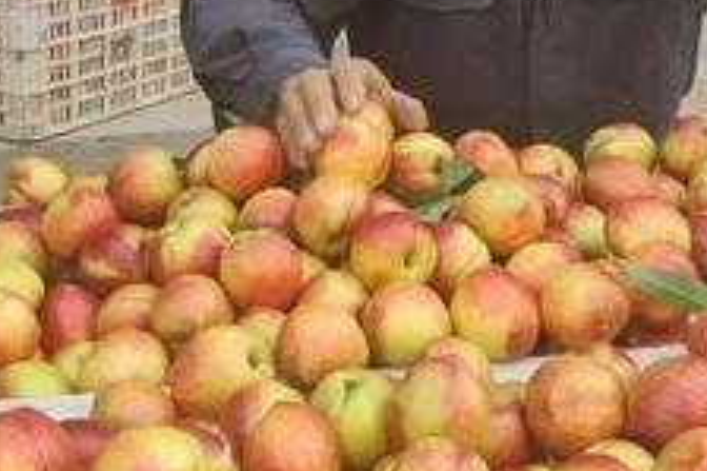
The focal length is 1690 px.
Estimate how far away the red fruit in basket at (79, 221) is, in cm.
196.1
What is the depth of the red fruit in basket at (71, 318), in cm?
180.8
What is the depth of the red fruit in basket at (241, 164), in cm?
201.4
